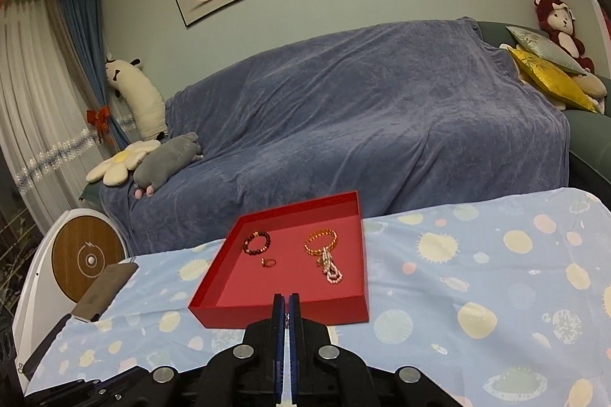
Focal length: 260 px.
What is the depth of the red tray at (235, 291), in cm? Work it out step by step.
True span: about 24.6 cm
Edges: (209, 267), (364, 256)
Span in the image = sqrt((364 - 209)^2 + (267 - 256)^2) = 155 px
Distance = focal length * true span / span in the image = 260 * 24.6 / 155 = 41.3 cm
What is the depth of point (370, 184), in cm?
80.6
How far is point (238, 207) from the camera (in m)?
0.983
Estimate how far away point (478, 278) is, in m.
0.260
